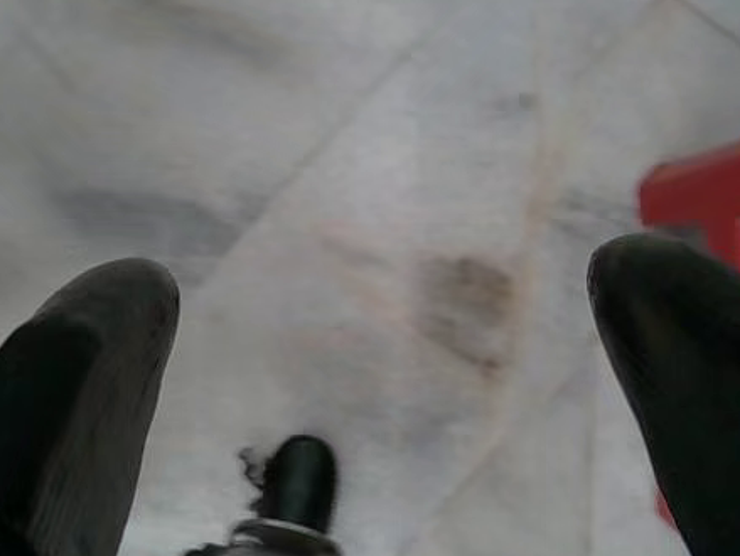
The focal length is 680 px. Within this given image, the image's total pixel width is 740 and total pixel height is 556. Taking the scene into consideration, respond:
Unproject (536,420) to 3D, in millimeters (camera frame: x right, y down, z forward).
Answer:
(160, 138, 679)

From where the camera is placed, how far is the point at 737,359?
7.2 centimetres

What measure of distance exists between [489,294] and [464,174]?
0.119m

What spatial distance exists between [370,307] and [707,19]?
42.4cm

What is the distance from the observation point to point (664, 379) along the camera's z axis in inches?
3.38

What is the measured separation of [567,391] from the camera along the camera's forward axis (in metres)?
0.680

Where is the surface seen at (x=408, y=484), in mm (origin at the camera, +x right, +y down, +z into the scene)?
(37, 202, 672)

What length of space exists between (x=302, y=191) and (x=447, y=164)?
14.4 centimetres

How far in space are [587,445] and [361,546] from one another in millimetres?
239

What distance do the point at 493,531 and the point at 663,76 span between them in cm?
46.8

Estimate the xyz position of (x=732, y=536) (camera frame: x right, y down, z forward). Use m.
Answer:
(0.038, 0.027, 0.075)

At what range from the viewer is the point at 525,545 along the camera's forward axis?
0.672m

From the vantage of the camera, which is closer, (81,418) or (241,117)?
(81,418)

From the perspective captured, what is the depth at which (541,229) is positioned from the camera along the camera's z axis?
0.682 metres

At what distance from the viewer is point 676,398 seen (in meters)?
0.084

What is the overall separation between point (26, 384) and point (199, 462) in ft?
2.080

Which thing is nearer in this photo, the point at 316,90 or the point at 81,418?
the point at 81,418

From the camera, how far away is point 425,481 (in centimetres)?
67.3

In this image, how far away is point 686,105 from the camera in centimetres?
69.0

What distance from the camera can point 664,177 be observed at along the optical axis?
0.639 metres

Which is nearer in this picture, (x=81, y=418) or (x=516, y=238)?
(x=81, y=418)
